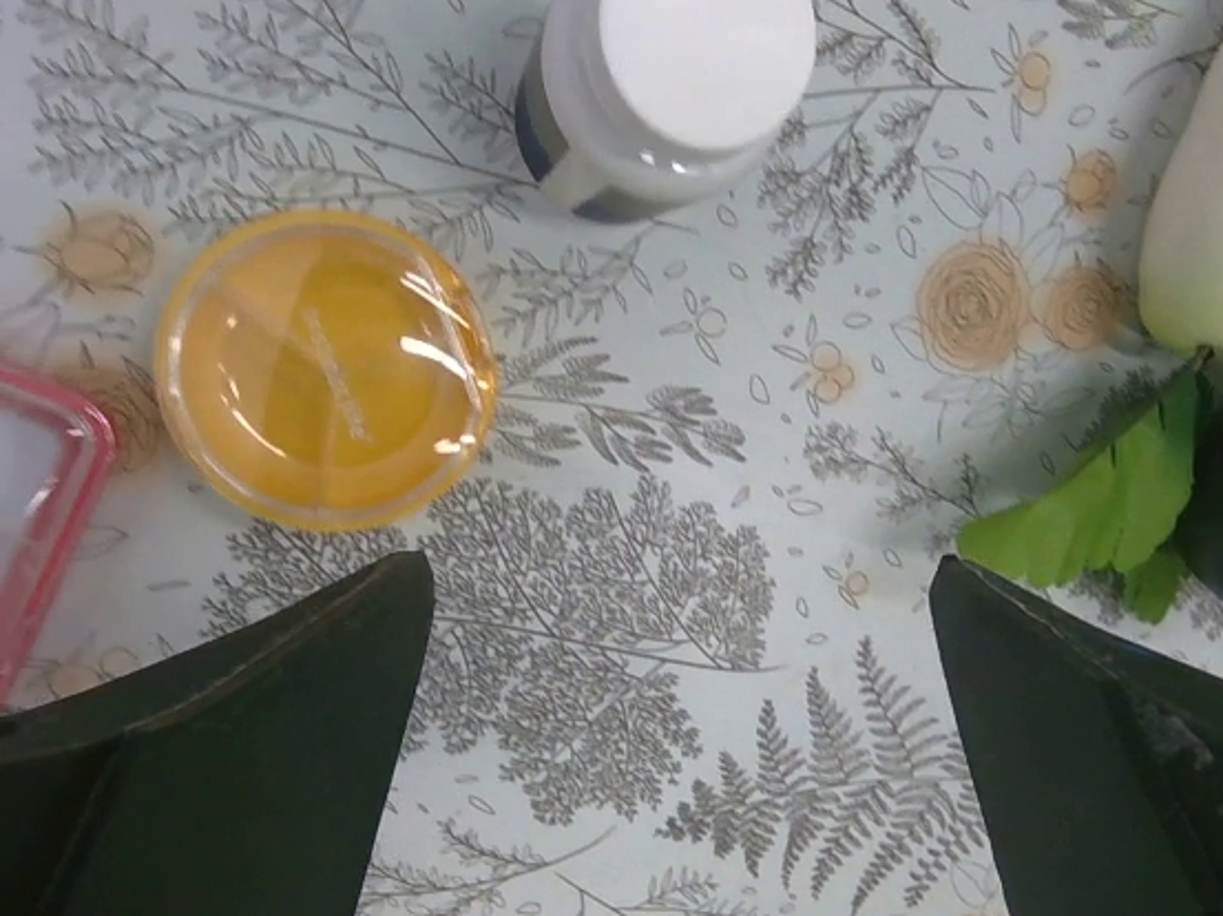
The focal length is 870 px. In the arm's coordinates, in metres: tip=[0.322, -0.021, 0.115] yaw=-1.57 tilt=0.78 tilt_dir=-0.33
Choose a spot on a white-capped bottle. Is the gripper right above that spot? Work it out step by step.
White-capped bottle: pixel (664, 56)
Spot straight below the gripper: (578, 488)
Error right in the image ≈ -0.002 m
Error up in the image ≈ 0.087 m
Image right, in the arm's axes = (cos(yaw), sin(yaw)) = (cos(-1.57), sin(-1.57)) = (0.001, -1.000)
Image up, in the arm's axes = (-sin(yaw), cos(yaw)) = (1.000, 0.001)
Move = error right · image right + error up · image up = -0.002 · (0.001, -1.000) + 0.087 · (1.000, 0.001) = (0.087, 0.002) m
New position = tip + move = (0.322, -0.021) + (0.087, 0.002) = (0.409, -0.019) m
Length of the move = √(0.087² + 0.002²) = 0.087 m
Lined up (within 0.02 m)? 0.087 ≥ 0.02, so no
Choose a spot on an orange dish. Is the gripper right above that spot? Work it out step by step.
Orange dish: pixel (326, 366)
Spot straight below the gripper: (578, 488)
Error right in the image ≈ -0.063 m
Error up in the image ≈ 0.034 m
Image right, in the arm's axes = (cos(yaw), sin(yaw)) = (cos(-1.57), sin(-1.57)) = (0.001, -1.000)
Image up, in the arm's axes = (-sin(yaw), cos(yaw)) = (1.000, 0.001)
Move = error right · image right + error up · image up = -0.063 · (0.001, -1.000) + 0.034 · (1.000, 0.001) = (0.034, 0.063) m
New position = tip + move = (0.322, -0.021) + (0.034, 0.063) = (0.356, 0.042) m
Length of the move = √(0.034² + 0.063²) = 0.072 m
Lined up (within 0.02 m)? 0.072 ≥ 0.02, so no
